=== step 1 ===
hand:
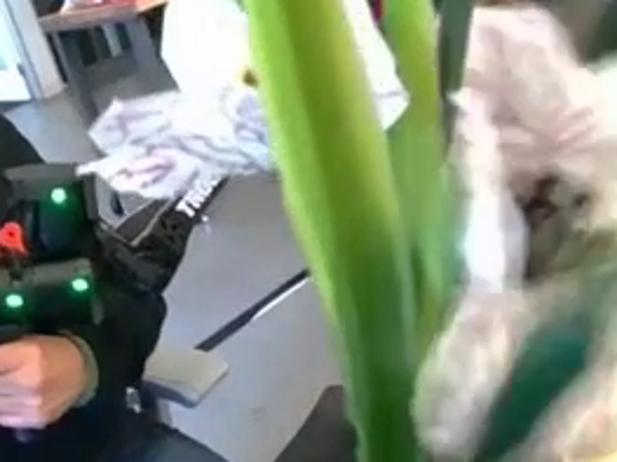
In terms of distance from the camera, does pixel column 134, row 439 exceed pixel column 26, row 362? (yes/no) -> yes
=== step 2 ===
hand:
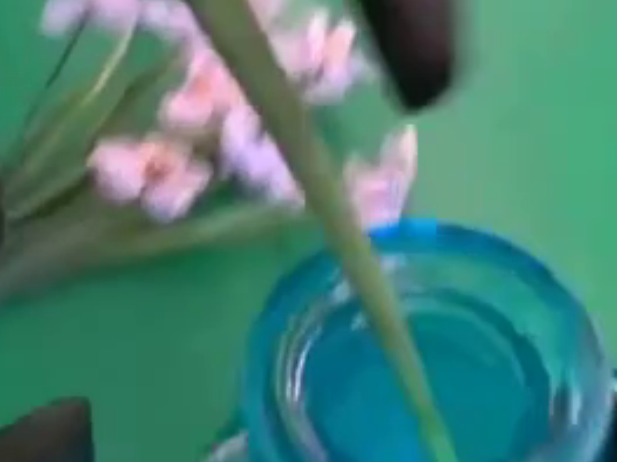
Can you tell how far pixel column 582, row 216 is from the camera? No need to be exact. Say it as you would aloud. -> two hundred fifty-nine millimetres
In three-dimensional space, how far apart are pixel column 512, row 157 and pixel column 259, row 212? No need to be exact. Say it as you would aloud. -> ninety-three millimetres
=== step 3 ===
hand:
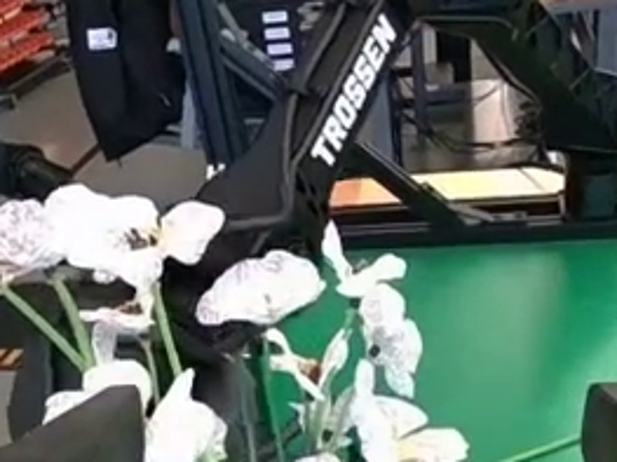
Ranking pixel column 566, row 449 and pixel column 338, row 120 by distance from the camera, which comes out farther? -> pixel column 566, row 449
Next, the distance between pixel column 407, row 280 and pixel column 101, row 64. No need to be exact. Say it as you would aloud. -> two thousand one hundred six millimetres
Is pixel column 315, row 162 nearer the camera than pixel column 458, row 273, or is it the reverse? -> pixel column 315, row 162
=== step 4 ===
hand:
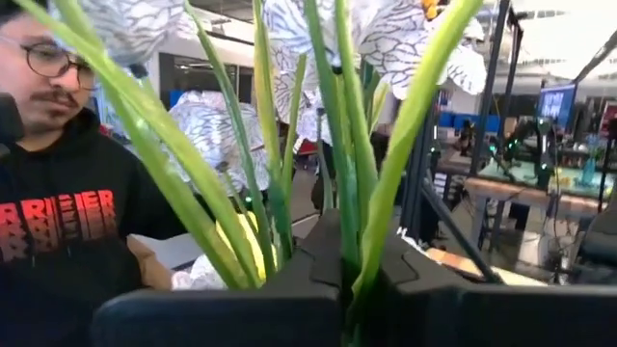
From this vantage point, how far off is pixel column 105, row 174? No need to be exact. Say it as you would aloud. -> five hundred seventy-seven millimetres
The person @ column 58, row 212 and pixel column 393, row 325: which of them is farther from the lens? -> the person @ column 58, row 212
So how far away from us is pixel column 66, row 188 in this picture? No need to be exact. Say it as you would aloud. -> five hundred twenty-five millimetres
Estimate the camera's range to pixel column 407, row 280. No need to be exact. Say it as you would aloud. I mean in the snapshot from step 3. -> seven hundred forty-six millimetres
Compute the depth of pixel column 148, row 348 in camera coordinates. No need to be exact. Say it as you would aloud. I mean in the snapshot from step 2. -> two hundred fifty-two millimetres
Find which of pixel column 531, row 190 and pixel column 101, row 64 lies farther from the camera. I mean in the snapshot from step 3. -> pixel column 101, row 64
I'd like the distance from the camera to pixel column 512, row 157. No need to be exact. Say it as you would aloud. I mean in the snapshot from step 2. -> two hundred seventy-nine millimetres
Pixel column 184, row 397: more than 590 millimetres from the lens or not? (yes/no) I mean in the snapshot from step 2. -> no
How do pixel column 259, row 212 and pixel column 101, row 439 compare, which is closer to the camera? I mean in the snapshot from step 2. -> pixel column 101, row 439
